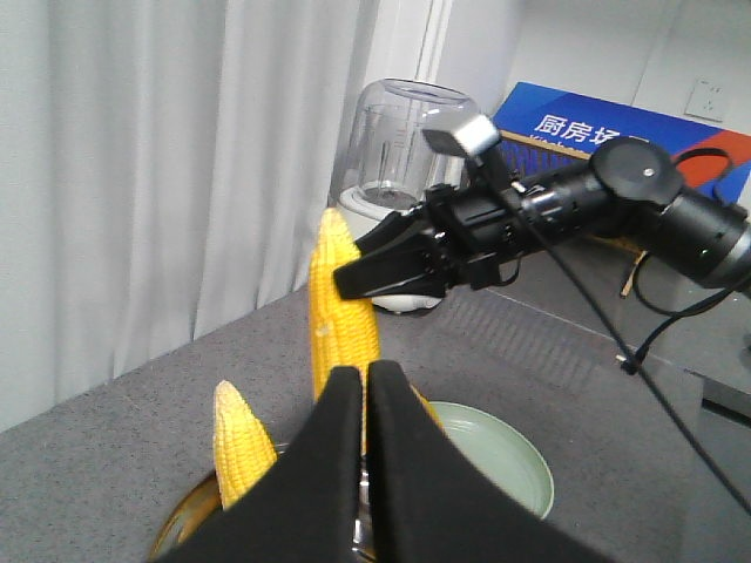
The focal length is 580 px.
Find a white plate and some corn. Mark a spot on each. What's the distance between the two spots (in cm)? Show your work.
White plate: pixel (496, 448), depth: about 70.7 cm
Corn: pixel (243, 446), depth: about 41.6 cm
Difference in the image plane: about 26.7 cm
Depth difference = 70.7 - 41.6 = 29.1 cm
Total distance = sqrt(difference in the image plane^2 + depth difference^2) = sqrt(26.7^2 + 29.1^2) = 39.5 cm
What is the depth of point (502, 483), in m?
0.662
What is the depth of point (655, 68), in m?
1.386
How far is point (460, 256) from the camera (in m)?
0.392
